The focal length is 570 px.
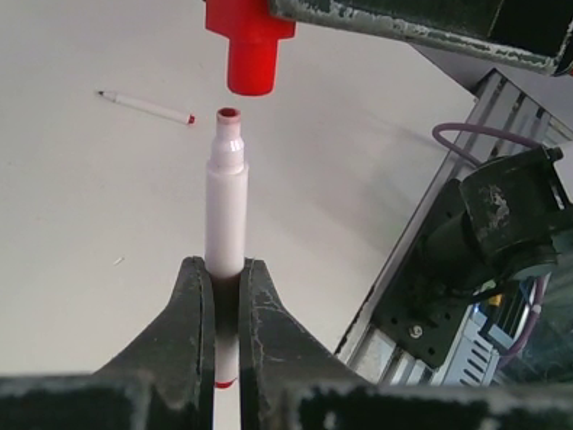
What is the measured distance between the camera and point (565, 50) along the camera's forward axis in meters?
0.132

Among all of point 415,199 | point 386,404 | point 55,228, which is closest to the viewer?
point 386,404

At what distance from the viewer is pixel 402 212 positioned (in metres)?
0.561

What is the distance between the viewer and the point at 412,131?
2.038 feet

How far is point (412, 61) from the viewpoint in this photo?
678 mm

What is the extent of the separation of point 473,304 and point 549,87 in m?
0.326

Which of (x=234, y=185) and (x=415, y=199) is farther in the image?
(x=415, y=199)

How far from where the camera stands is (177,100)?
51.0 centimetres

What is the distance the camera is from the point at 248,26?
94 millimetres

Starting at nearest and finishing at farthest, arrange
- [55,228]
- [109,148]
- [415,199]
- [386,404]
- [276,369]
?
[386,404]
[276,369]
[55,228]
[109,148]
[415,199]

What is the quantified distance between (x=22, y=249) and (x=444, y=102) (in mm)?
486

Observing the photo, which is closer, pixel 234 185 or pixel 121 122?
pixel 234 185

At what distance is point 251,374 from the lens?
0.078m

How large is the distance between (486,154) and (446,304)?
0.706 ft

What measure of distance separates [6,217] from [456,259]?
1.178ft

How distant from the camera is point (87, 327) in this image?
0.389m

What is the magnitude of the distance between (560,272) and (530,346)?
5.79 inches

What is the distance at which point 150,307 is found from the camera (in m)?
0.414

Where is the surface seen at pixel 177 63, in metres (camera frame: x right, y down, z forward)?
(-0.104, -0.145, 0.530)

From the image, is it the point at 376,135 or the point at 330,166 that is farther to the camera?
the point at 376,135

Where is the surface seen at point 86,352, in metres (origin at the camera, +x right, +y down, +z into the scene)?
(-0.138, 0.095, 0.381)

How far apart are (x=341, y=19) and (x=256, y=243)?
0.385 m

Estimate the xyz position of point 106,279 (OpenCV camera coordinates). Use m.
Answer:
(-0.133, 0.048, 0.409)
